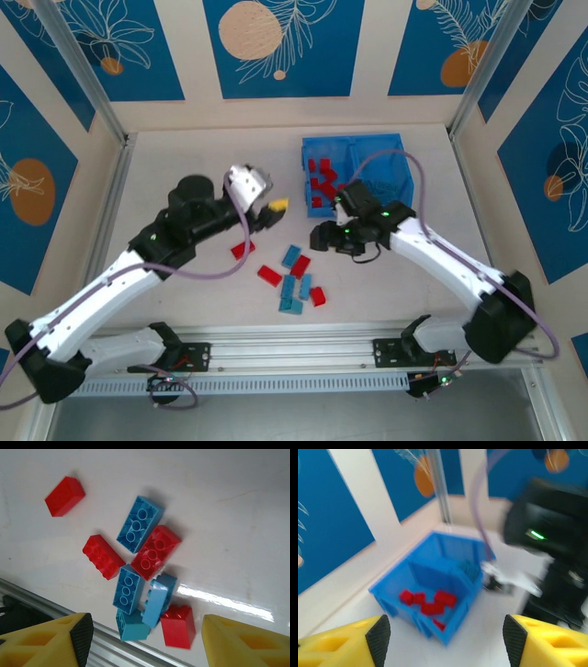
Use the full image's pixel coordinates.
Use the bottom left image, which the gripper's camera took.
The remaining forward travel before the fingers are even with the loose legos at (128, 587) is 13 cm.
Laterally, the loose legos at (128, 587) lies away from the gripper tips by 2 cm left.
